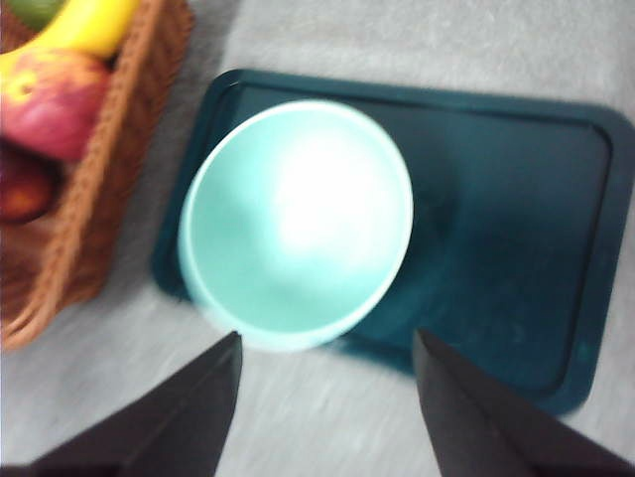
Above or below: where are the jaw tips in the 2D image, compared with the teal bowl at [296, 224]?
below

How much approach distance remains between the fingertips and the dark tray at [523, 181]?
roughly 13.3 cm

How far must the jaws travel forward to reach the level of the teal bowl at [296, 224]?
roughly 15.6 cm

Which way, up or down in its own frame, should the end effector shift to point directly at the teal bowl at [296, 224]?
down

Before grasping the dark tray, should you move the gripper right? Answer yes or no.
yes

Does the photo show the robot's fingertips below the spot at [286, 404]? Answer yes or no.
no

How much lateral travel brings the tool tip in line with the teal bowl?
1.9 cm left

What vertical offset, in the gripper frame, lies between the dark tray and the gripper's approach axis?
1.2 cm up

